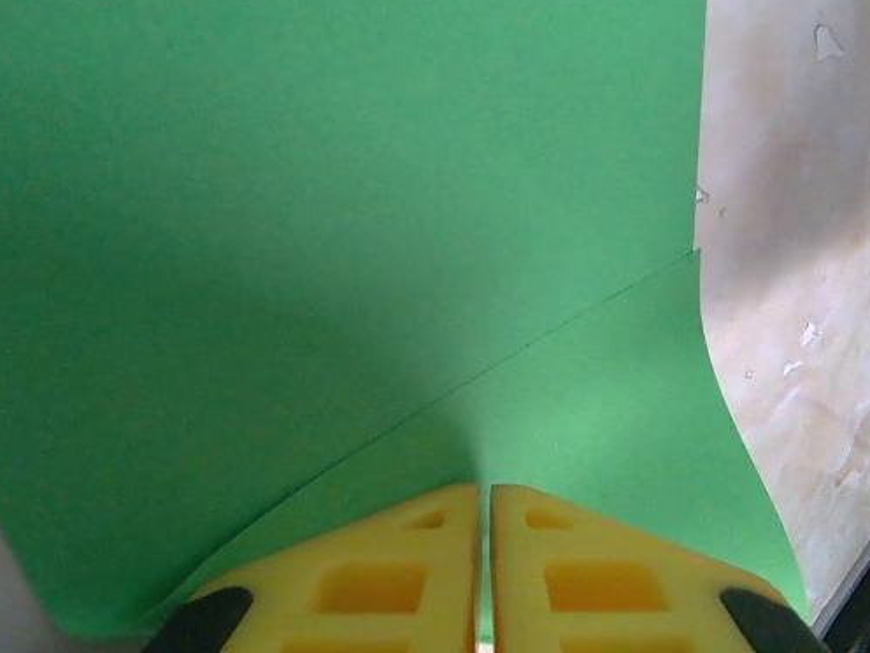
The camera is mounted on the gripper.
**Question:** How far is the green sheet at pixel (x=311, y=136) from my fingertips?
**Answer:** 2.3 inches

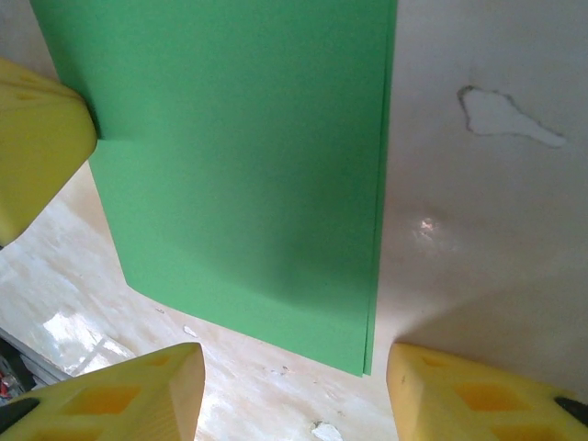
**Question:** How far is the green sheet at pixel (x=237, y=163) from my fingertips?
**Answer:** 2.1 inches

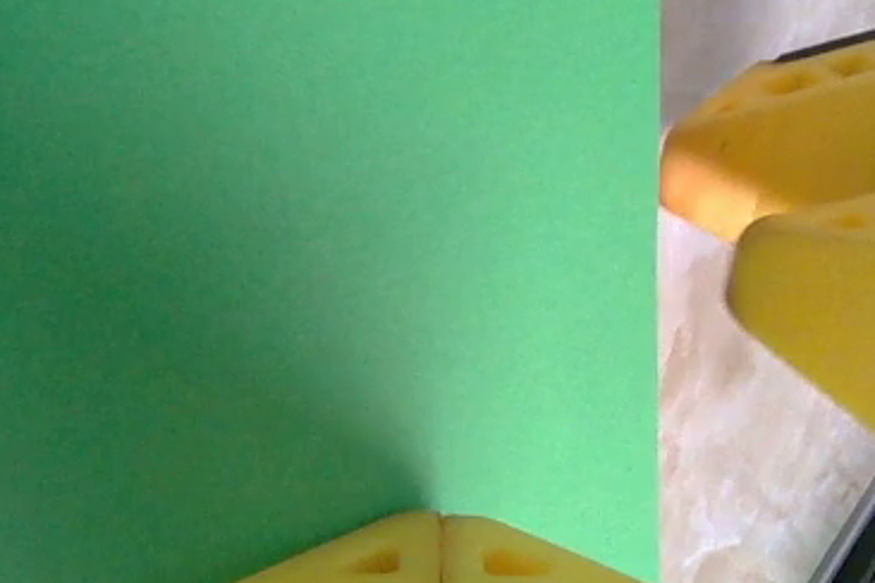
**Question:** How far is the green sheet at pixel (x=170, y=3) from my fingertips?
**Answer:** 2.3 inches

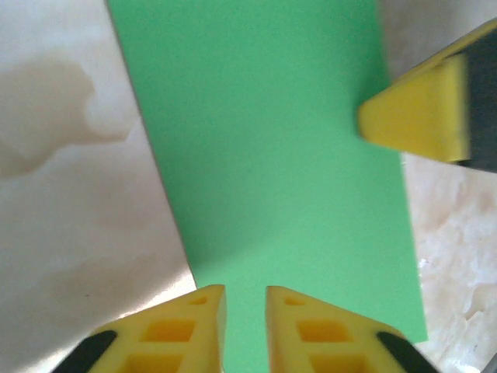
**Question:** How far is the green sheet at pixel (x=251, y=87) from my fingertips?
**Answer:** 2.9 inches

